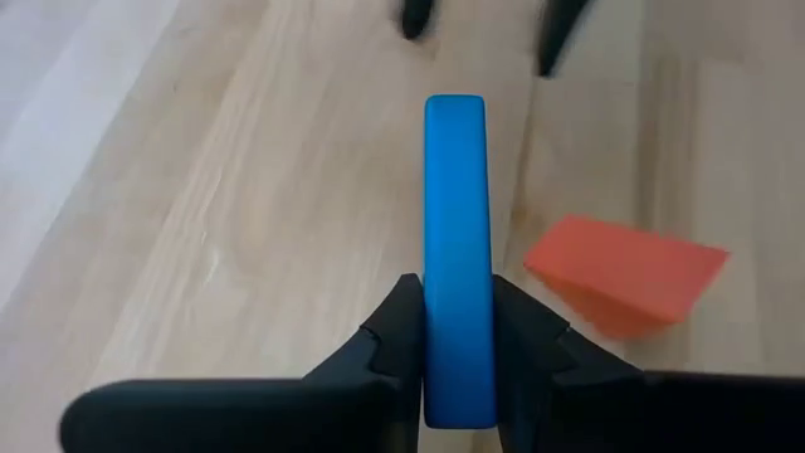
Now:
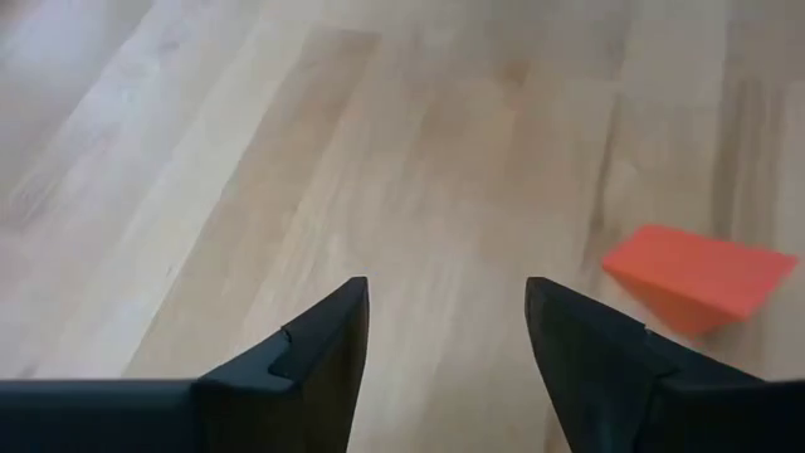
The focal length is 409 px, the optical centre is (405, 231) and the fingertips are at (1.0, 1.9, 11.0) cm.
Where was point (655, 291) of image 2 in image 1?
[581, 292]
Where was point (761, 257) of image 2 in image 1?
[687, 251]
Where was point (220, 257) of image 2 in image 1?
[69, 276]
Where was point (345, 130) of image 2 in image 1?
[228, 113]
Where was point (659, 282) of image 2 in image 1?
[583, 282]
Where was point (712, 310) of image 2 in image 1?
[641, 314]
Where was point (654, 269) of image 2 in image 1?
[580, 267]
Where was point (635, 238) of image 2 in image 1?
[557, 231]
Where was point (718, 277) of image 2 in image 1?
[646, 277]
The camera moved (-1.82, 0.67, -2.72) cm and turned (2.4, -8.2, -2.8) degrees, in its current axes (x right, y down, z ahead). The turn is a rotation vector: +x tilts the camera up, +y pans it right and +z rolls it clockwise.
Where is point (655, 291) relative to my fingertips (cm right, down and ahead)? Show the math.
In image 1: (581, 292)
Lens distortion: small
With the camera's turn undone = (581, 292) rotated by (-2.4, 8.2, 2.8) degrees = (653, 326)
Parallax in y = 326 − 291 = 35 px
Pixels from centre = 326 − 231 = 95 px
Depth = (focal length × move down − pixels from centre × move ahead) / parallax = (409 × 0.67 − 95 × (-2.72)) / 35 = (274.03 − (-258.4)) / 35 = 532.43 / 35 = 15.2 cm
Right of the camera = (x − centre x) × depth / focal length = (655 − 405) × 15.2 / 409 = 9.3 cm
Down from the camera = (y − centre y) × depth / focal length = (291 − 231) × 15.2 / 409 = 2.2 cm
From the fingertips = (right, down, depth) − fingertips = (9.3, 2.2, 15.2) − (1.0, 1.9, 11.0) = (8.3, 0.3, 4.2) cm
Between the fingers? no
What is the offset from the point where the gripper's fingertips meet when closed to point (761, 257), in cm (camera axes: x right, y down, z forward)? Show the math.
In image 1: (687, 251)
Lens distortion: small
With the camera's turn undone = (687, 251) rotated by (-2.4, 8.2, 2.8) degrees = (783, 289)
Parallax in y = 289 − 257 = 32 px
Pixels from centre = 289 − 231 = 58 px
Depth = (focal length × move down − pixels from centre × move ahead) / parallax = (409 × 0.67 − 58 × (-2.72)) / 32 = (274.03 − (-157.76)) / 32 = 431.79 / 32 = 13.5 cm
Right of the camera ≈ 11.9 cm
Down from the camera ≈ 0.9 cm
From the fingertips = (right, down, depth) − fingertips = (11.9, 0.9, 13.5) − (1.0, 1.9, 11.0) = (10.9, -1.0, 2.5) cm
Between the fingers? no
